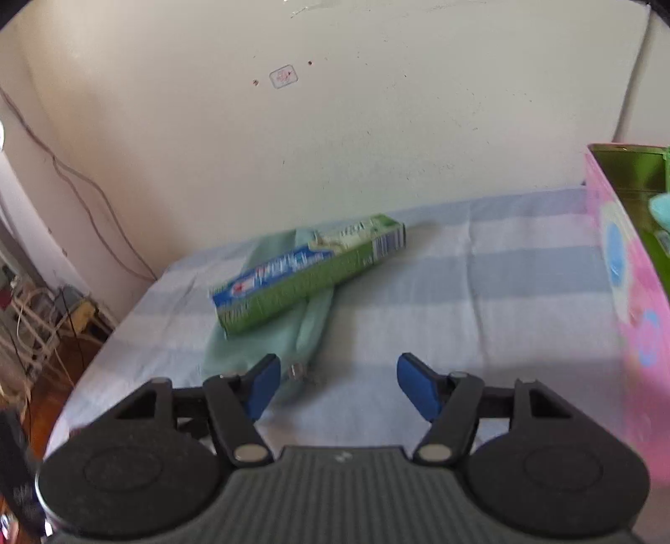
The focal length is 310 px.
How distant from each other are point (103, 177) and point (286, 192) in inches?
18.29

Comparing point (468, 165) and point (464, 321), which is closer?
point (464, 321)

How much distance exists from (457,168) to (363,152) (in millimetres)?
119

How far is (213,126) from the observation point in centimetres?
38.8

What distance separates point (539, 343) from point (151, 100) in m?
0.59

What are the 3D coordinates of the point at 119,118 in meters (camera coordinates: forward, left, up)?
(0.400, 0.413, 0.315)

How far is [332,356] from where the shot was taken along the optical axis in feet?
0.77

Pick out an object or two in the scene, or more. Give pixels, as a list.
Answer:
- pink box [628, 293]

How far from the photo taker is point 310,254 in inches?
11.11

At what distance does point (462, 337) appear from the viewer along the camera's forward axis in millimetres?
202

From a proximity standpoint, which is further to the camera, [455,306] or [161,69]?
[161,69]

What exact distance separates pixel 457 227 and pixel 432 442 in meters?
0.28

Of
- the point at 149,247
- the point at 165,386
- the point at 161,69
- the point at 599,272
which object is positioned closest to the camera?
the point at 165,386

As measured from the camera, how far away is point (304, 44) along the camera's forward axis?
0.28 m

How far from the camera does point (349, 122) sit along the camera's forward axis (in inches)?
13.48

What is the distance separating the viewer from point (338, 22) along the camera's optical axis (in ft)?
0.83

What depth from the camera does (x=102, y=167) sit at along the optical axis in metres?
0.49

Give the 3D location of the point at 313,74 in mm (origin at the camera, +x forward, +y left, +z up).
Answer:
(306, 35, 254)
